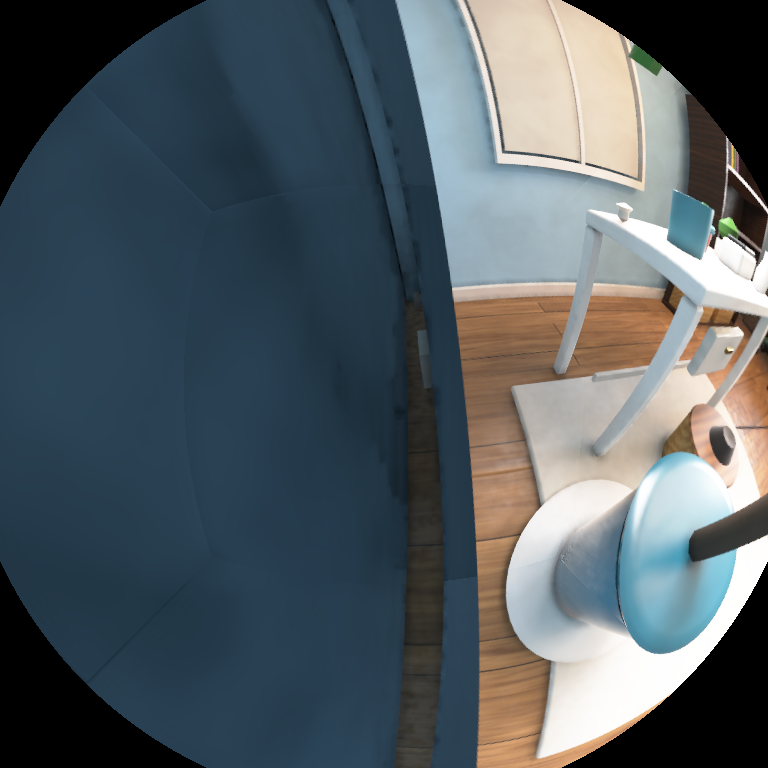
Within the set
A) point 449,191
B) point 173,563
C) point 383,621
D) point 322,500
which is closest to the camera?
point 173,563

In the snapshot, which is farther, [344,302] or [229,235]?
[344,302]

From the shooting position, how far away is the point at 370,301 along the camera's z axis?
0.575 m

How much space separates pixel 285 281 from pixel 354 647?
0.459 metres

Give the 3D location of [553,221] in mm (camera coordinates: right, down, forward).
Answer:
(1064, -1020, 1120)

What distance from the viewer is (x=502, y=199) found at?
1.092 meters

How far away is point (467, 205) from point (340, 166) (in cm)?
109.5

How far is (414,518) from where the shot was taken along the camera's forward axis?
792mm

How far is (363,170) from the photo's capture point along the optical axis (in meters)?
0.679

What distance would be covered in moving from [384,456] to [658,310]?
243.0cm

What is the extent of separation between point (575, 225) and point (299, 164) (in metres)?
1.775

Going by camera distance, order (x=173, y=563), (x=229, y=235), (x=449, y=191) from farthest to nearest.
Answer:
(x=449, y=191) → (x=229, y=235) → (x=173, y=563)

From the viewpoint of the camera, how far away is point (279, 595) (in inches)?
5.22

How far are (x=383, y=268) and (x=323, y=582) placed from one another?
90.6 centimetres

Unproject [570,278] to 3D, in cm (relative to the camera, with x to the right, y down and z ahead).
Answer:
(135.1, -76.4, 139.0)

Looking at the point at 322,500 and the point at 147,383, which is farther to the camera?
the point at 322,500

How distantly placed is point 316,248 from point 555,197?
1.641 metres

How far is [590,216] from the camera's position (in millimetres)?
506

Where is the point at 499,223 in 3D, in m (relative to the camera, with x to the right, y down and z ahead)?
(0.693, -0.963, 1.210)

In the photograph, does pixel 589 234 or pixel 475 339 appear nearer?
pixel 589 234

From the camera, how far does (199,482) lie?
0.101 meters

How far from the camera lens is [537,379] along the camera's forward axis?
41.35 inches

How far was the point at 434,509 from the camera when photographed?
2.618ft
